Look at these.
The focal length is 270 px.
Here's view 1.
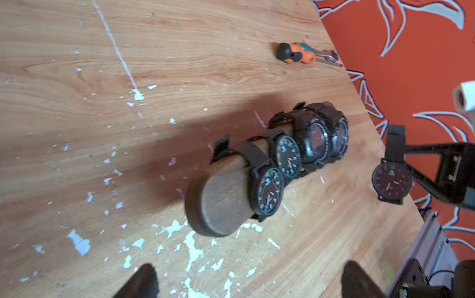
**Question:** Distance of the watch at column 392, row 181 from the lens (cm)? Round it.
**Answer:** 32

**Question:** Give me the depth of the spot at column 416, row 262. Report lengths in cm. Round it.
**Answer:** 49

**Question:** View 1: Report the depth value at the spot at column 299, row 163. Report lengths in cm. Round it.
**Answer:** 27

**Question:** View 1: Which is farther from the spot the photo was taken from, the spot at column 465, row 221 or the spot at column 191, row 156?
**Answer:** spot at column 465, row 221

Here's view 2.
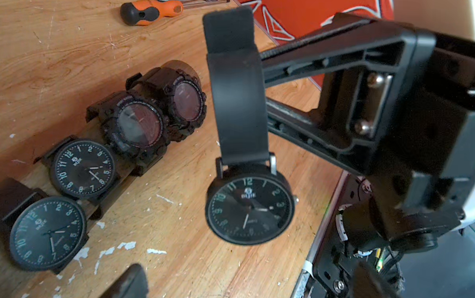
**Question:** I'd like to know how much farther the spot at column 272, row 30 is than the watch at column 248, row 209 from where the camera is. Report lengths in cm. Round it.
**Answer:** 53

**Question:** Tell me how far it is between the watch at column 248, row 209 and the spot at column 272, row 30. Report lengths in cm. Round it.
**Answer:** 61

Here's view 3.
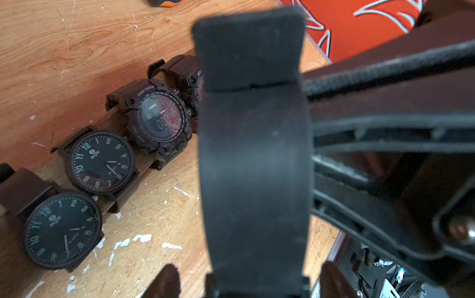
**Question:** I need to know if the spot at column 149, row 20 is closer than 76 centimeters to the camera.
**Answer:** Yes

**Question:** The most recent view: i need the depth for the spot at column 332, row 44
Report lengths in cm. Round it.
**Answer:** 60

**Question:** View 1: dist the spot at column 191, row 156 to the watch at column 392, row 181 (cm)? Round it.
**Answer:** 24

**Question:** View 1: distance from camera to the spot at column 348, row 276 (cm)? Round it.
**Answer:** 9

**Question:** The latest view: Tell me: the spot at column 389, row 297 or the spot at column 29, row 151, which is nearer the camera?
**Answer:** spot at column 29, row 151

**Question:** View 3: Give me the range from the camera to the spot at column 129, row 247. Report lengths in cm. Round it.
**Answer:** 25

